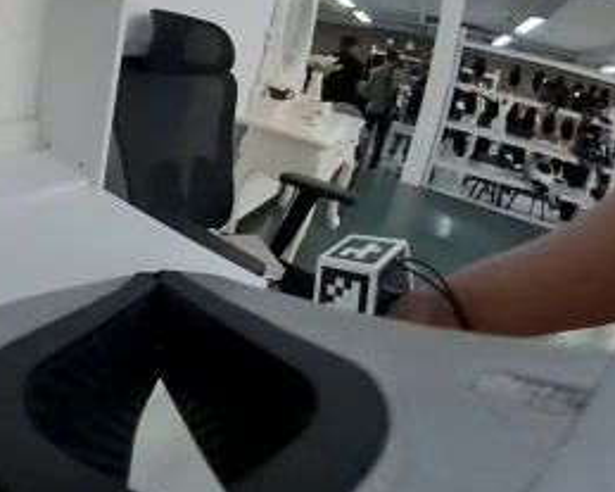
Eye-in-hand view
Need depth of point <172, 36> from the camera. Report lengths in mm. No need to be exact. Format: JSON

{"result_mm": 777}

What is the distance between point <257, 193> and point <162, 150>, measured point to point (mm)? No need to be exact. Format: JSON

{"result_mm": 1365}

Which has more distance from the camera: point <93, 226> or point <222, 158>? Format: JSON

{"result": "point <222, 158>"}

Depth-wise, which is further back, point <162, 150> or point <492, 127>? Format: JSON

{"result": "point <492, 127>"}

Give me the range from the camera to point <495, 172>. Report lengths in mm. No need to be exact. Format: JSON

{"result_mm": 5024}

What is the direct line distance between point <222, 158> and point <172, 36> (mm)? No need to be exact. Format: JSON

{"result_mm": 463}

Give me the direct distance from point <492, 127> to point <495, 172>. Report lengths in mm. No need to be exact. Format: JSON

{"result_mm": 619}

